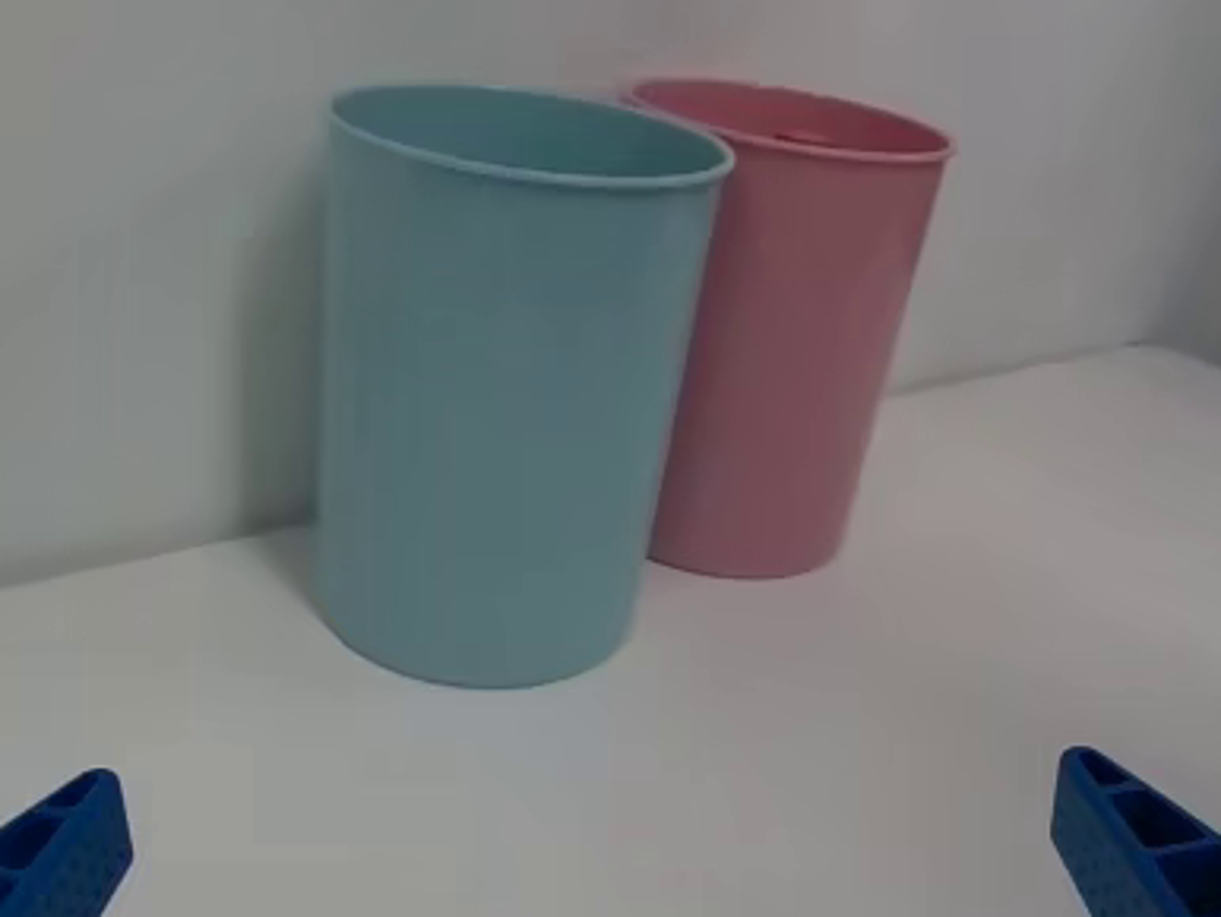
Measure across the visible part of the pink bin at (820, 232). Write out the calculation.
Physical span ~ 25.5 cm
Opposite edges: (790, 93), (790, 573)
Span in pixels = 573 - 93 = 480 px
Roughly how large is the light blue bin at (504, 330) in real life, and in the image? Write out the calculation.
Physical span ~ 26.5 cm
Opposite edges: (498, 683), (535, 93)
Span in pixels = sqrt((535 - 498)**2 + (683 - 93)**2) = 591 px
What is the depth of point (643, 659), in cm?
55.9
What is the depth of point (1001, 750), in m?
0.520
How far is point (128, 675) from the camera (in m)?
0.491
